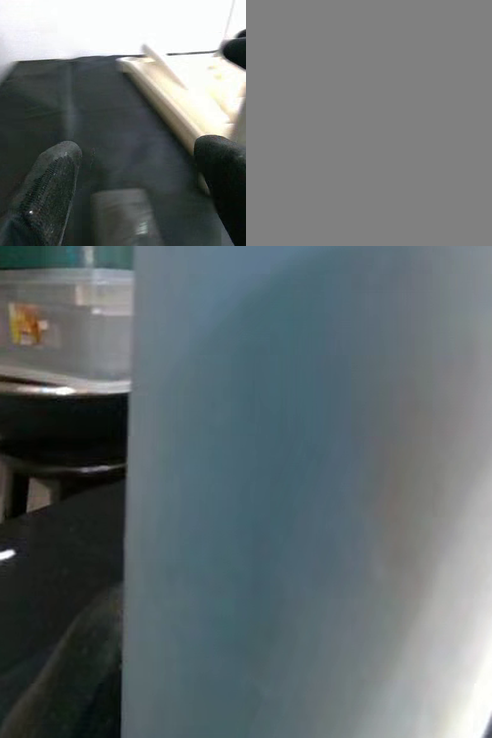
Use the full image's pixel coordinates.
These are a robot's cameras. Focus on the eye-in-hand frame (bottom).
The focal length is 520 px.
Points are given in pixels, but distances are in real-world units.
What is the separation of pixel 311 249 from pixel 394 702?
51mm

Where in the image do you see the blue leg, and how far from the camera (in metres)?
(343, 498), 0.055 metres

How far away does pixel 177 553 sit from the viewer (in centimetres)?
6.0

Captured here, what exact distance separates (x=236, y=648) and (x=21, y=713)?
0.090 feet

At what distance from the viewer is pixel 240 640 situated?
0.199ft

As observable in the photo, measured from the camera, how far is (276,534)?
0.057m

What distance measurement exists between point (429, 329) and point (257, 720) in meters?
0.048

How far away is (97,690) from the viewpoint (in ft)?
0.204

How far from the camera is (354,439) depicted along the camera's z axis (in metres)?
0.053

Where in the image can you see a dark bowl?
[37,403]

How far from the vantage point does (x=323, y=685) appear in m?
0.061

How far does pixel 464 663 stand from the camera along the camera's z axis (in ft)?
0.207

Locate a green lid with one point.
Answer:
(52, 249)

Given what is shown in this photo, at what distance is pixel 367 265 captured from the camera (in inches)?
1.97

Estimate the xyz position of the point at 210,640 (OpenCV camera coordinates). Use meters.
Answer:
(-0.004, 0.018, 0.061)

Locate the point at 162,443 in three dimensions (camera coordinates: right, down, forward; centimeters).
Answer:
(-1.0, -0.6, 6.0)

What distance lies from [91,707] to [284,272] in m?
0.054
